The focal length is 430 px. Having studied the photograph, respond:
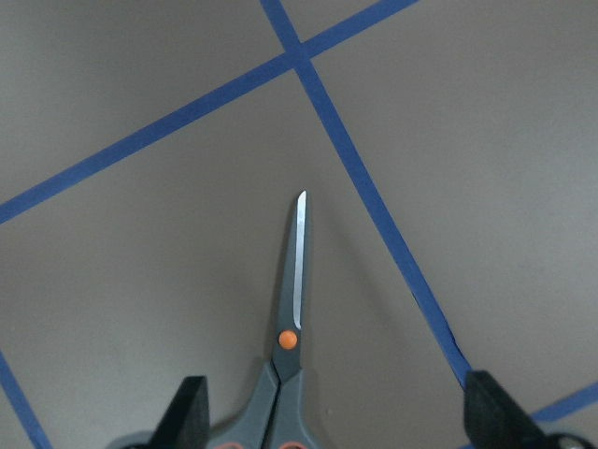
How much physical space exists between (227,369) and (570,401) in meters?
0.191

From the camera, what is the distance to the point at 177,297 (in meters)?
0.246

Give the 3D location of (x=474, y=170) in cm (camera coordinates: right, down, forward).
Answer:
(9.5, -3.0, 23.6)

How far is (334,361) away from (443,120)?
146 mm

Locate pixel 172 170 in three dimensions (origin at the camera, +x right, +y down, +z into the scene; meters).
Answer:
(-0.072, -0.031, 0.243)

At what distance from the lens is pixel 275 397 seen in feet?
0.784

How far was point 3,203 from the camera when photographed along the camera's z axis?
24.8cm

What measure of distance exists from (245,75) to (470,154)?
5.14 inches

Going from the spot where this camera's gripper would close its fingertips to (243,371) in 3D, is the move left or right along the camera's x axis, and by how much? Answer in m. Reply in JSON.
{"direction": "left", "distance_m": 0.044}

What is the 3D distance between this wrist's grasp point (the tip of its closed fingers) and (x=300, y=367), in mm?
84

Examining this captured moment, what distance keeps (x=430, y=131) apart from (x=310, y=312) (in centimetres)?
11.9

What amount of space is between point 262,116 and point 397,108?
74 millimetres

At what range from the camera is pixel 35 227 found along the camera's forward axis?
0.814ft

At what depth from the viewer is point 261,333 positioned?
0.245m

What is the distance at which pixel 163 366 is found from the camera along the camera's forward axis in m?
0.248

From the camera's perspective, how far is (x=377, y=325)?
9.51 inches

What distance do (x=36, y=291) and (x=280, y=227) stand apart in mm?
146

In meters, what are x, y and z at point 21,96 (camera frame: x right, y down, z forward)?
(-0.158, -0.074, 0.246)

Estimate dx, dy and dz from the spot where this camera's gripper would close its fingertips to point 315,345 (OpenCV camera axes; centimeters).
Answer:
(-0.4, 0.9, 8.3)

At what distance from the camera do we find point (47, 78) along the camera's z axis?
0.244m

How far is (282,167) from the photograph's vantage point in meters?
0.240

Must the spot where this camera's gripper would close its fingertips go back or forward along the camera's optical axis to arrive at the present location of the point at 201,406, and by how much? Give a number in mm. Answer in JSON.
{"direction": "back", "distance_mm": 23}
